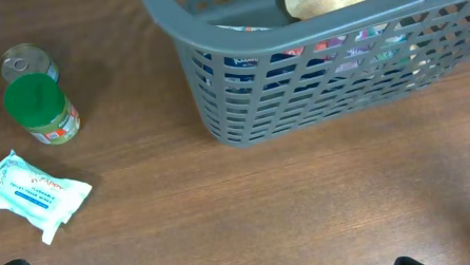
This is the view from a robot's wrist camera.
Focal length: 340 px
Query: Let me check the distance from the can near (24,60) to the green lid near (34,94). Use meters. Leave out the unit.
Result: 0.115
Query: If I'm looking through this camera, how far away is the can near (24,60)? Use meters. Leave out the unit.
Result: 0.495
Query: Give me the width of the green lid, please. Use meters. Leave out the unit.
Result: 0.069
Query: How much distance separates the camera from the green lid? Use meters. Leave out the unit.
Result: 0.418
